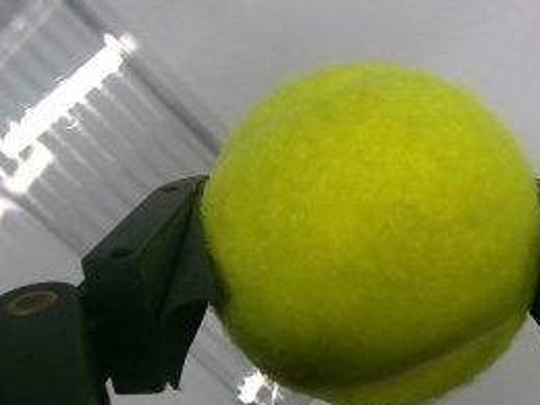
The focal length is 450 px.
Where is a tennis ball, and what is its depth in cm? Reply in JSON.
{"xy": [372, 210], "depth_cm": 7.5}
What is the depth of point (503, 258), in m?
0.08
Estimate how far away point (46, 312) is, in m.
0.07
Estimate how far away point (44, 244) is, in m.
0.21
